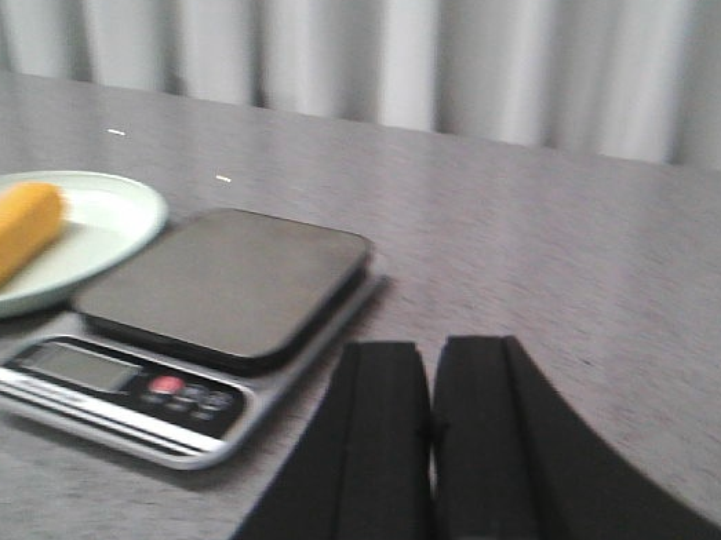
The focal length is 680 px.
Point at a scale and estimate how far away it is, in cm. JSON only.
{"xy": [163, 374], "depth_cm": 35.3}
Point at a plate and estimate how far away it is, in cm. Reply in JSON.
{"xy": [113, 214], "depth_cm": 53.5}
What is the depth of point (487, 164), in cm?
68.8
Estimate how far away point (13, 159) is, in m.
0.652
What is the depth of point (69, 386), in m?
0.345
